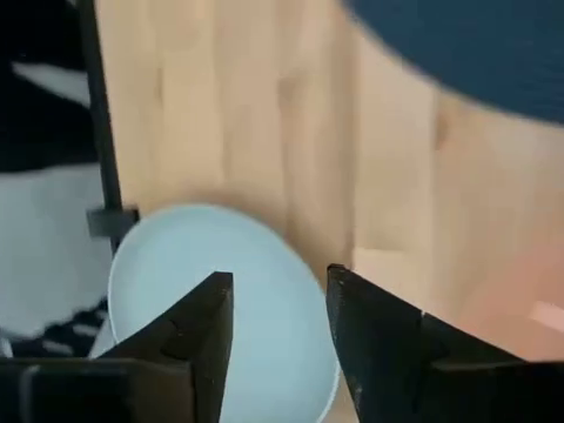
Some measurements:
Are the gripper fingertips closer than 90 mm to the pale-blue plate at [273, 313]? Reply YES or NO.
NO.
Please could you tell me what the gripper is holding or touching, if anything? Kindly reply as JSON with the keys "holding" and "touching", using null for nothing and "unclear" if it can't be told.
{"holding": null, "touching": "unclear"}
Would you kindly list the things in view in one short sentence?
There is a pale-blue plate, a wooden surface, a dark blue curved object, a blurry pinkish object, some black-and-white items at the left, and black gripper fingers.
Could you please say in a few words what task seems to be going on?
Possibly picking up or placing a plate
